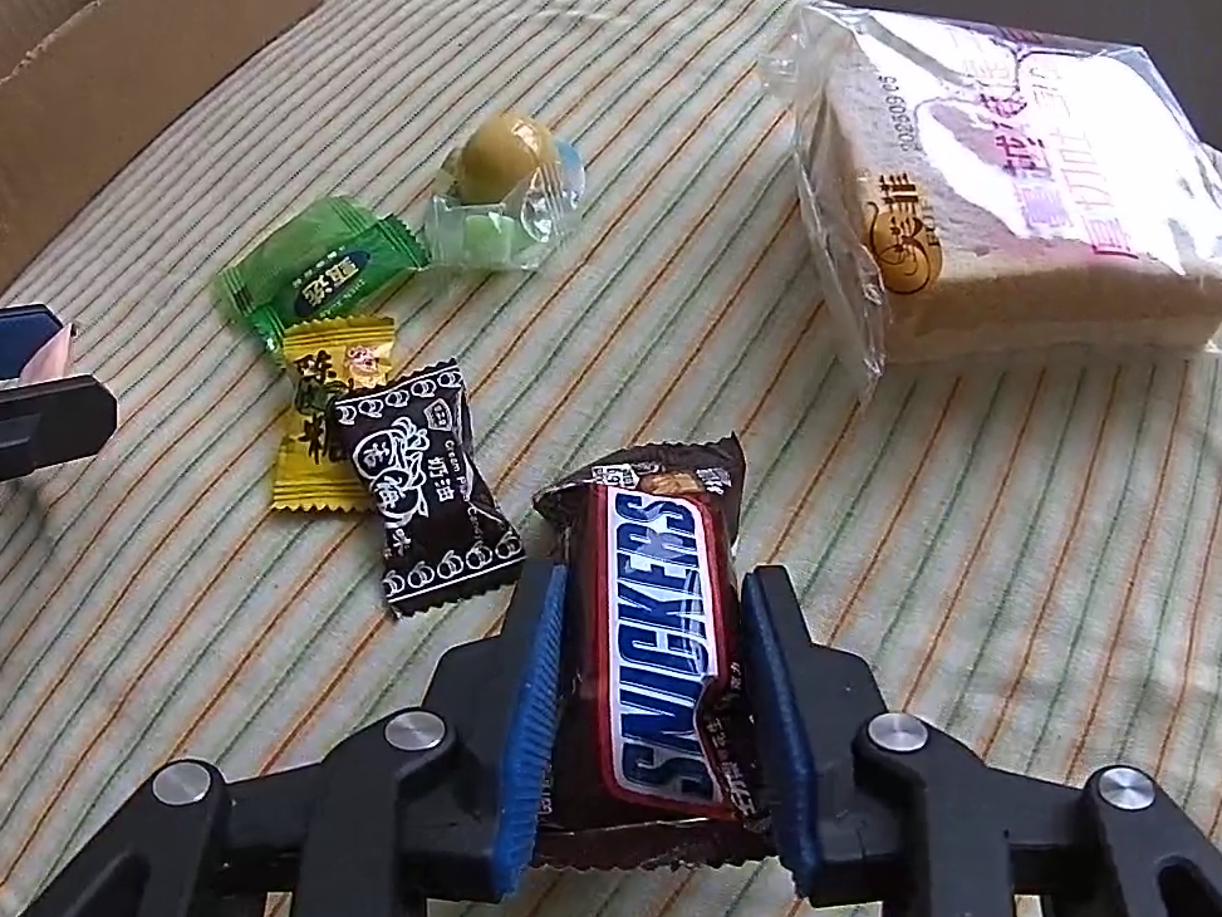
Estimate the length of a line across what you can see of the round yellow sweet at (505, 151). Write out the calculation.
Actual size ≈ 2.7 cm
Edge pixels: (456, 183), (544, 127)
Size in the image = √((544 - 456)² + (183 - 127)²) = 104 px
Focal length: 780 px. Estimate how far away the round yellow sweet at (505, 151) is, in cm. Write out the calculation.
Depth = focal length × actual size / size in the image = 780 × 2.7 / 104 = 20.2 cm
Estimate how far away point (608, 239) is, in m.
0.19
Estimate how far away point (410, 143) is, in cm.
21.9
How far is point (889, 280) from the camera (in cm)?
14.0
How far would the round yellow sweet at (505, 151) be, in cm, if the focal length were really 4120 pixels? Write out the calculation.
Depth = focal length × actual size / size in the image = 4120 × 2.7 / 104 = 107.0 cm
